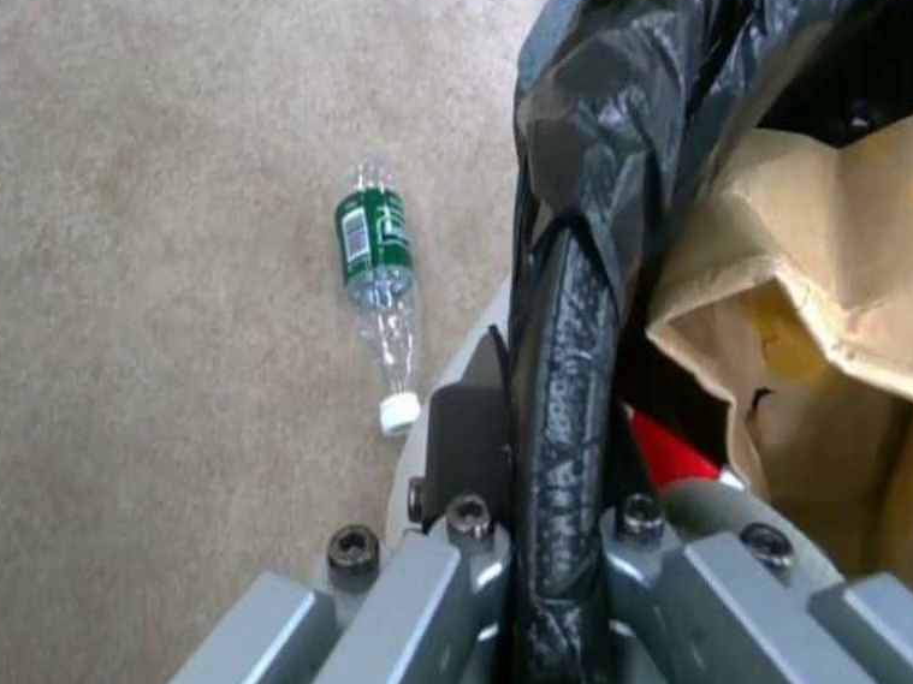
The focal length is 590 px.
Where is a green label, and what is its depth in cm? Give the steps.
Location: (368, 218)
Endpoints: (338, 239), (406, 228)
Span in the image = sqrt((406 - 338)^2 + (239 - 228)^2) = 69 px
True span: about 5.6 cm
Distance = focal length * true span / span in the image = 590 * 5.6 / 69 = 47.9 cm
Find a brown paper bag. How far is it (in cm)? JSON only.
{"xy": [834, 296], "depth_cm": 12.5}
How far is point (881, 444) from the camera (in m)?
0.151
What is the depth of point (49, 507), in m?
0.373
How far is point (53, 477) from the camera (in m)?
0.378
